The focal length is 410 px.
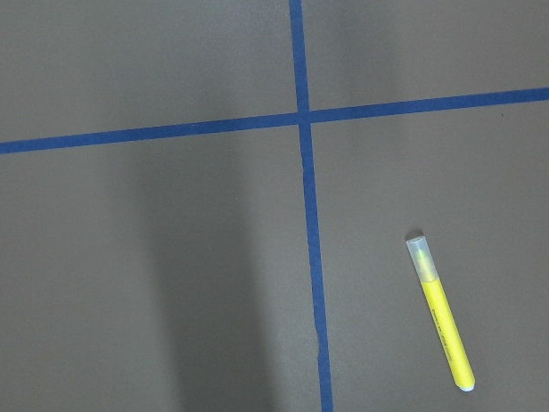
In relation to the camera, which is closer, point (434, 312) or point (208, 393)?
point (434, 312)

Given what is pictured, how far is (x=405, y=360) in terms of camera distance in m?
0.36

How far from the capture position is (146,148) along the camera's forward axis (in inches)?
13.98

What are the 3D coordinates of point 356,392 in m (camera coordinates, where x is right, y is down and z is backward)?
(0.071, 0.164, -0.362)

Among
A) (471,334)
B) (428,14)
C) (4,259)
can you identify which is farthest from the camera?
(4,259)

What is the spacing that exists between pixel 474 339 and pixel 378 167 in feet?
0.55

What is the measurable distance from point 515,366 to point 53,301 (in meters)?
0.41

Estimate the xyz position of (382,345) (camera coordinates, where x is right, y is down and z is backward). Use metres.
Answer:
(0.093, 0.120, -0.356)

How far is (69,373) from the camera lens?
1.242 ft

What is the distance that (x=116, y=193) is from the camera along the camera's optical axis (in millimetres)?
360

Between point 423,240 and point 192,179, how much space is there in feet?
0.66

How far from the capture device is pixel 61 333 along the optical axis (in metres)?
0.38

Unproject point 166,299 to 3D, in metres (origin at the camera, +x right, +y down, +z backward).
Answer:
(-0.096, 0.083, -0.366)

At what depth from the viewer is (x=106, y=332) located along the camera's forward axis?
14.67 inches

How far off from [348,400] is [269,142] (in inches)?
9.29

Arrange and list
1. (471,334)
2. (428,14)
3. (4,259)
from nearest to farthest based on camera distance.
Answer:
(428,14) → (471,334) → (4,259)

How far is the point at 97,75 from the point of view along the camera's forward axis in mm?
352

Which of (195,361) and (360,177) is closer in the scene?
(360,177)

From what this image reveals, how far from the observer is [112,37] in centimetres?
34.8

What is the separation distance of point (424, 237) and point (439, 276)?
1.47 inches

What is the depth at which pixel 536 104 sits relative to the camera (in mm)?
330

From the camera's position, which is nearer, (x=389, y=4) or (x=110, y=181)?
(x=389, y=4)

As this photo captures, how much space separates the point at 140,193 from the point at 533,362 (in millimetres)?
366
